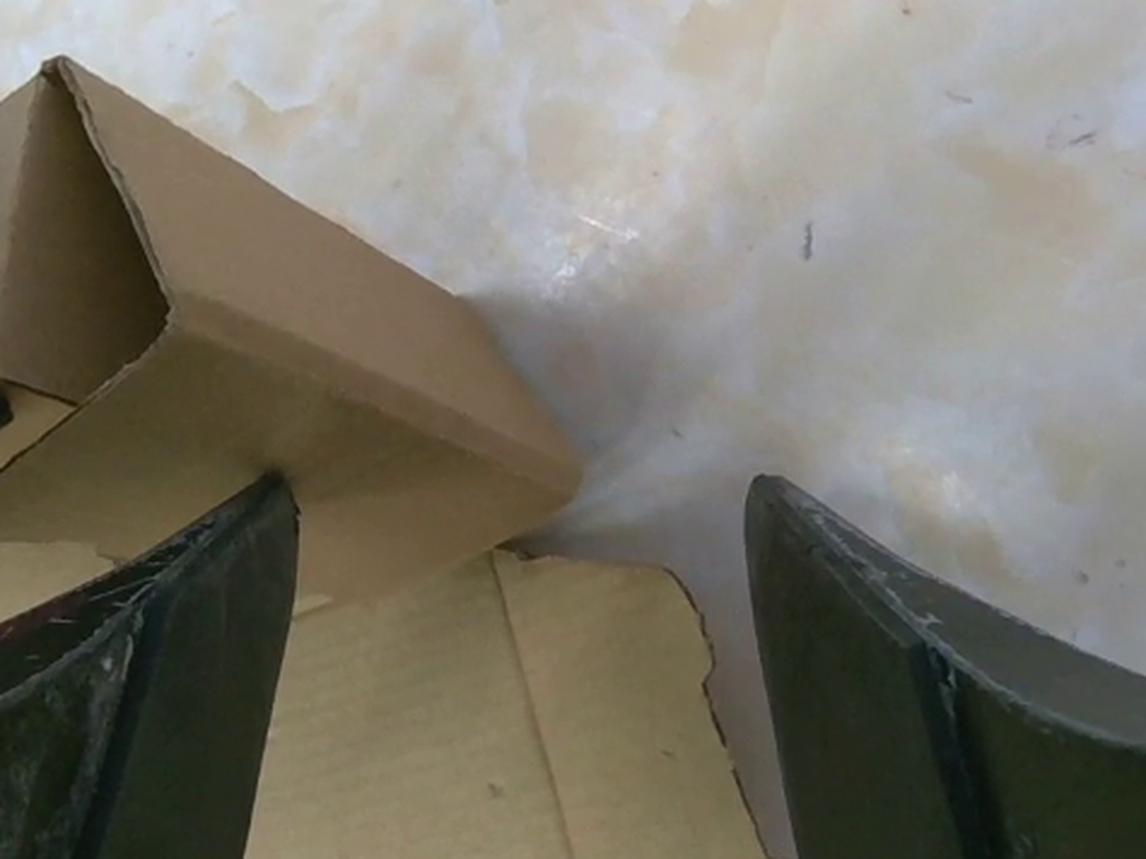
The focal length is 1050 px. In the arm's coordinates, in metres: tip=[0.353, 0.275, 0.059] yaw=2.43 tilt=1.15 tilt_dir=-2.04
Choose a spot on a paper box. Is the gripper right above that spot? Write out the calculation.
Paper box: at (83, 266)
Spot straight below the gripper: (520, 503)
Error right in the picture ≈ -0.038 m
Error up in the picture ≈ 0.028 m
Picture right, in the arm's axes = (cos(yaw), sin(yaw)) = (cos(2.43), sin(2.43)) = (-0.757, 0.653)
Picture up, in the arm's axes = (-sin(yaw), cos(yaw)) = (-0.653, -0.757)
Move = error right × picture right + error up × picture up = -0.038 × (-0.757, 0.653) + 0.028 × (-0.653, -0.757) = (0.010, -0.046) m
Target = tip + move = (0.353, 0.275) + (0.010, -0.046) = (0.363, 0.229) m
Length of the move = √(0.010² + (-0.046)²) = 0.047 m
Lined up (within 0.02 m)? 0.047 ≥ 0.02, so no
